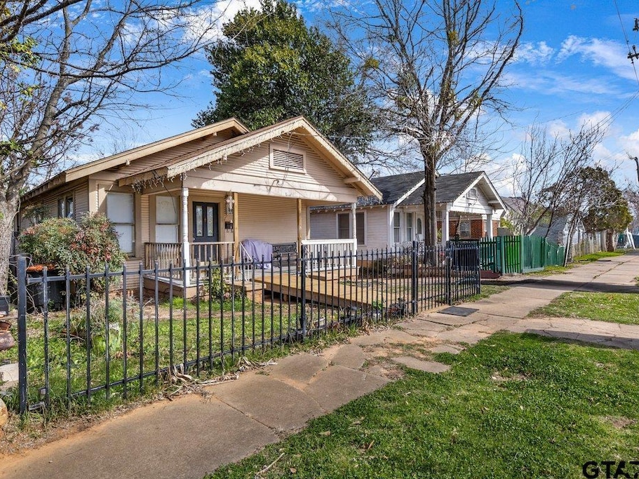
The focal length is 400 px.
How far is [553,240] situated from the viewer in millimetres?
38287

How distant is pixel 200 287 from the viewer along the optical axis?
34.1 ft

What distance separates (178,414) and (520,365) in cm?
415

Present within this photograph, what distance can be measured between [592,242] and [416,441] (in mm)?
44124

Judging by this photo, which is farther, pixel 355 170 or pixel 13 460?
pixel 355 170

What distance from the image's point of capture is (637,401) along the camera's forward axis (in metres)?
4.01

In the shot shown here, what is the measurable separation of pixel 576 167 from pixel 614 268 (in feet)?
17.8

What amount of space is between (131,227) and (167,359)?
797cm

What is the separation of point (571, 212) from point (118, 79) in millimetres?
23981

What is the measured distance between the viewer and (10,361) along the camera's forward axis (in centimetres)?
505

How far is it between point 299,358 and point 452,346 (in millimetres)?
2352

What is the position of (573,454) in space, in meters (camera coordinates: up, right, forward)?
(-1.66, 1.96, 3.06)

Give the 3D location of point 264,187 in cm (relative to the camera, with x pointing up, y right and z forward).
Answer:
(166, -178, 1267)

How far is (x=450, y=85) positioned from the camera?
15976 millimetres

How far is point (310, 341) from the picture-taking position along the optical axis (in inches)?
238

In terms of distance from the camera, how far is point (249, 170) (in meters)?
12.3

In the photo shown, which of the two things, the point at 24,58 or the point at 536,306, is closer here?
the point at 24,58

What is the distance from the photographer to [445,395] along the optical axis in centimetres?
417

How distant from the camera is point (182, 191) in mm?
10427

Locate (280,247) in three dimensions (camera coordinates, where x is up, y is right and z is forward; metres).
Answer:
(-0.31, -1.47, 14.79)

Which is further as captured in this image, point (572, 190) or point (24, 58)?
point (572, 190)

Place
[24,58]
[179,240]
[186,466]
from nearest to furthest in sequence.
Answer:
[186,466] → [24,58] → [179,240]

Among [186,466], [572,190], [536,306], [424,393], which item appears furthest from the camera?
[572,190]
